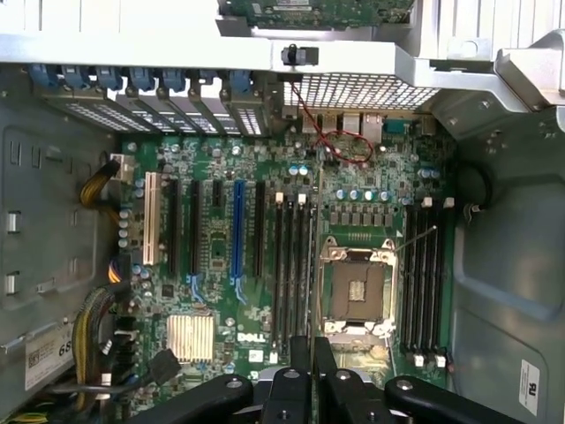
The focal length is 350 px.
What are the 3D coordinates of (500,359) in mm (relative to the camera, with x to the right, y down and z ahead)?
(164, 108, 258)

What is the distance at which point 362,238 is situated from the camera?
33.5 cm

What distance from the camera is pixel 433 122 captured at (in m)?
0.31

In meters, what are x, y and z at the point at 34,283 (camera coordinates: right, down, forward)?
(-0.168, 0.046, 0.233)

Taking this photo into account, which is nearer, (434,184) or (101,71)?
(101,71)

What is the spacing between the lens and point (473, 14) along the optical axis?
349 mm

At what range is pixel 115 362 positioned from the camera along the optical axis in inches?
12.94

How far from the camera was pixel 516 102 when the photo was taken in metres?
0.20

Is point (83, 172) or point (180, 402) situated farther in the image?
point (83, 172)

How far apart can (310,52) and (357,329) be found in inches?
9.95

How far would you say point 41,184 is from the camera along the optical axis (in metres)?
0.24

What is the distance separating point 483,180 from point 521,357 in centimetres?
13.6

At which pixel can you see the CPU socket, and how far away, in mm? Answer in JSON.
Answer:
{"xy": [357, 287], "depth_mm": 335}

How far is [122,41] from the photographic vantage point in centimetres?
18.0

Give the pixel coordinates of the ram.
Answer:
[317, 264]

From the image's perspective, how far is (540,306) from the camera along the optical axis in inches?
8.36

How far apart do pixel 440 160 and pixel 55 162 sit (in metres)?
0.33

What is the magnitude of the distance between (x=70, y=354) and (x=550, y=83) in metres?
0.38

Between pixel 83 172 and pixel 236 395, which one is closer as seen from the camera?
pixel 236 395
